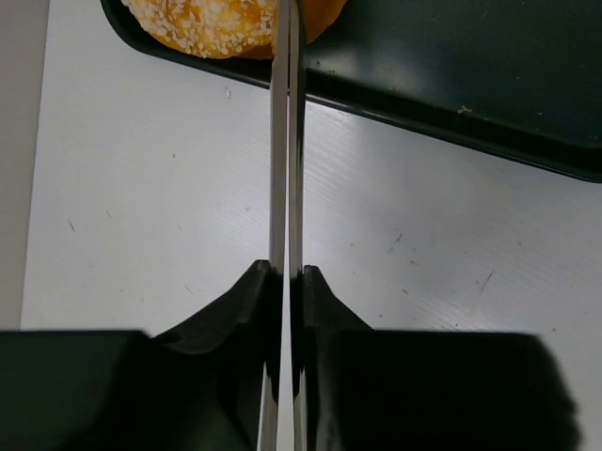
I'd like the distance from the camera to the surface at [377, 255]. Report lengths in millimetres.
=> 259 mm.
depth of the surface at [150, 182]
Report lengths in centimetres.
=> 29.6 cm.
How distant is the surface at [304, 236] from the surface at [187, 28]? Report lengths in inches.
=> 6.0 in.
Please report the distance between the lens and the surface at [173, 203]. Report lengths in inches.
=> 11.7 in.
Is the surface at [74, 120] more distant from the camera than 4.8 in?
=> Yep.
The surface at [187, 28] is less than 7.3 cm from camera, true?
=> Nope.
